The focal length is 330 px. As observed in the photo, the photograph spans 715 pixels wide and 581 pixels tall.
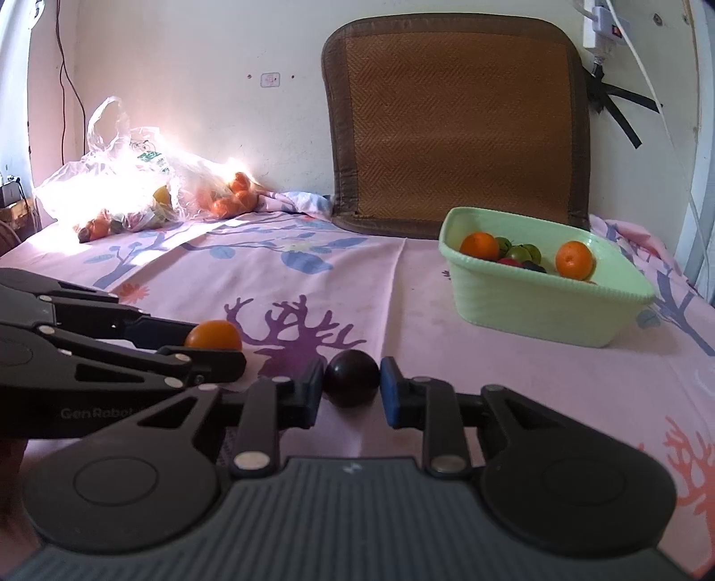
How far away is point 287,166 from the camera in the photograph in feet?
1.654

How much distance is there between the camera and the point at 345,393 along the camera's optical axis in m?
0.137

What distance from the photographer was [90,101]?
50.5cm

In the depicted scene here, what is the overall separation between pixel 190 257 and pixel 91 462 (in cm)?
31.0

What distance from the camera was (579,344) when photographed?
195 millimetres

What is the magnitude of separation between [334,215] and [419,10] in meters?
0.336

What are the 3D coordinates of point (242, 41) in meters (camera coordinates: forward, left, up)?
(0.413, 0.172, 0.398)

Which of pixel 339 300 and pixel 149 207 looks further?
pixel 149 207

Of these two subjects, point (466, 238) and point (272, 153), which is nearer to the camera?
point (466, 238)

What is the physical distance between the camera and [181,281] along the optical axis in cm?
27.2

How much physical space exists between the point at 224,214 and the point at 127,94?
398 millimetres

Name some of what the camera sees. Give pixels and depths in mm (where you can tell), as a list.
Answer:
- brown woven mat (455,116): 396 mm
- orange fruit (213,335): 155 mm
- clear plastic bag (126,192)
- dark purple plum (351,378): 134 mm
- light green basket (536,294): 185 mm
- white cable (661,111)

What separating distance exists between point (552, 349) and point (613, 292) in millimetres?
59

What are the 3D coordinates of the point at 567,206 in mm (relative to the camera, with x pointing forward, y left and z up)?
(400, -318, 117)

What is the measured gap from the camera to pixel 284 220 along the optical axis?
0.455m

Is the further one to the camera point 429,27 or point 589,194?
point 589,194

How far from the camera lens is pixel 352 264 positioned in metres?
0.304

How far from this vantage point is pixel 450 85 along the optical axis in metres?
0.378
